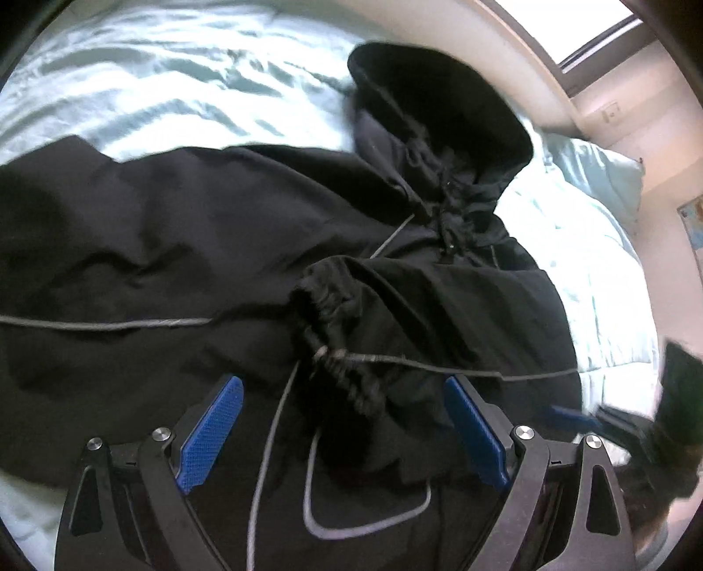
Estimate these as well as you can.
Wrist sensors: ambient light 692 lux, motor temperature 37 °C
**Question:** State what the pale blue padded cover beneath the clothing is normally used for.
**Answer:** Keeping warm in bed

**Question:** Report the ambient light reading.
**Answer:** 692 lux

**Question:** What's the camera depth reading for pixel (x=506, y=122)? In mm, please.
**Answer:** 241

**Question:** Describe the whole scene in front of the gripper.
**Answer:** A black garment with a raised collar or hood and light grey piping lies spread out on a rumpled, pale blue quilt. Two gripper fingers with blue pads reach in from the bottom of the view, and another dark device with a blue part is at the right edge. A pale wall and part of a bright window are visible at the upper right.

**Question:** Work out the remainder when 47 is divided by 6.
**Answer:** 5

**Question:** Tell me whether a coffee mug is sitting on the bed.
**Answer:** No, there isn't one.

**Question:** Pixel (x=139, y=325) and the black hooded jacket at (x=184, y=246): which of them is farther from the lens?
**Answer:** black hooded jacket at (x=184, y=246)

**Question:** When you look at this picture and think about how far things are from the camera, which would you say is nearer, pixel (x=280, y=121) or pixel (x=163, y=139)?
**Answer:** pixel (x=163, y=139)

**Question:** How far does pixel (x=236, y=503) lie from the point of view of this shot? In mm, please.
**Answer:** 102

